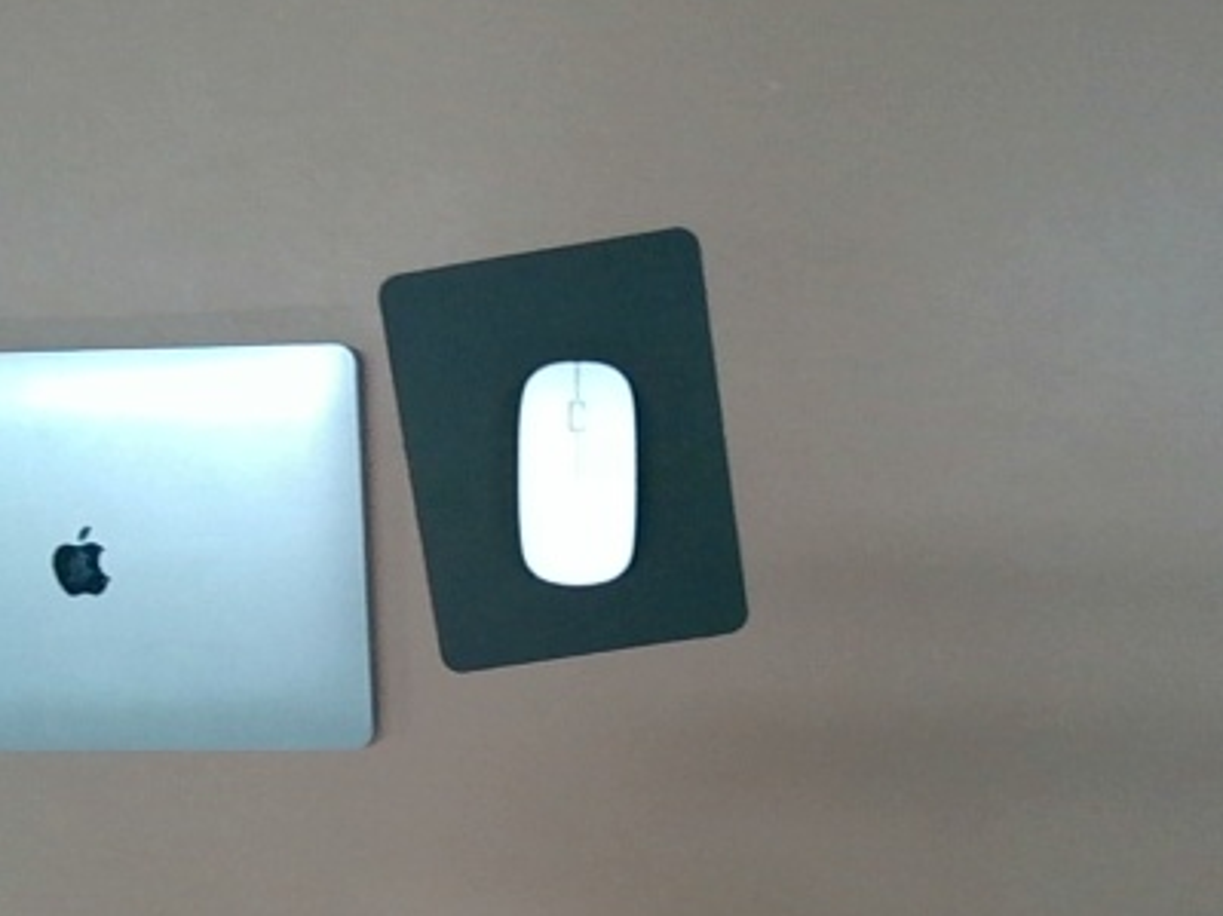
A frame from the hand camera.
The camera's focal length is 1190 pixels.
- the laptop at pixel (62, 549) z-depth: 62.5 cm
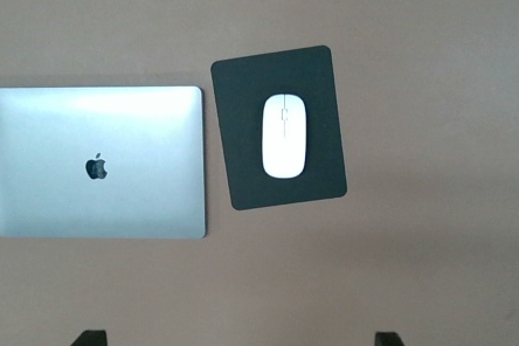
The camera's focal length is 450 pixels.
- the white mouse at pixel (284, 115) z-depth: 60.2 cm
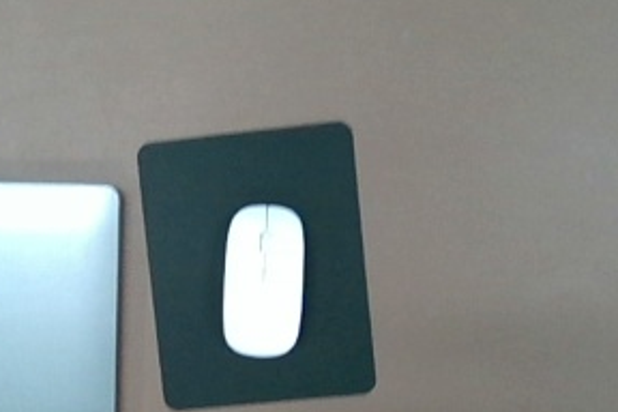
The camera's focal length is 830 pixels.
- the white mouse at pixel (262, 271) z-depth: 61.6 cm
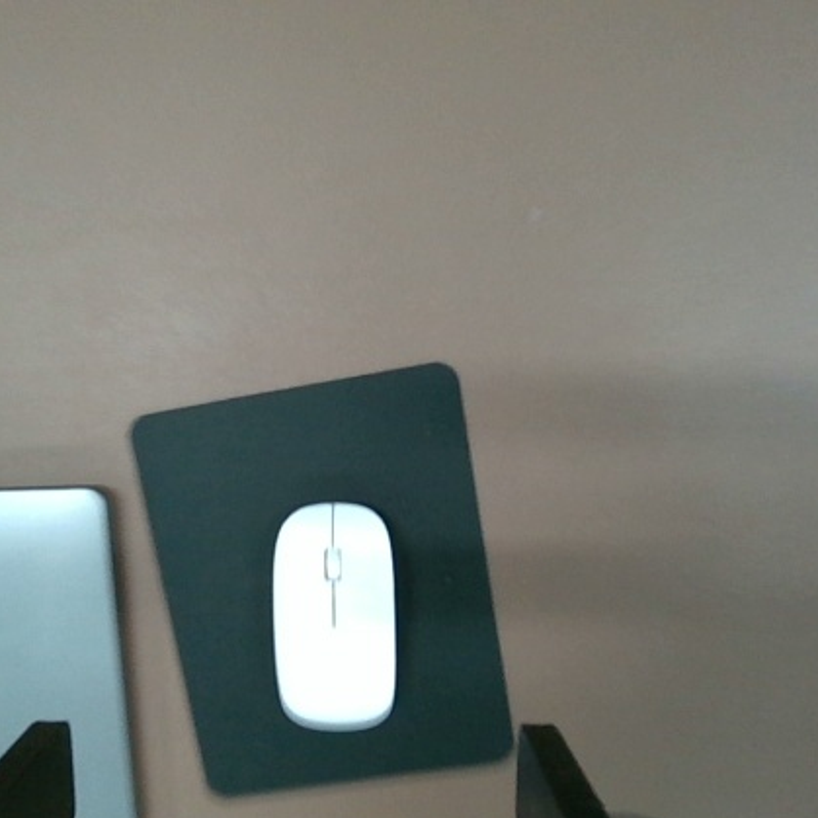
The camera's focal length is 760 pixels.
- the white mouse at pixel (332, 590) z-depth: 35.3 cm
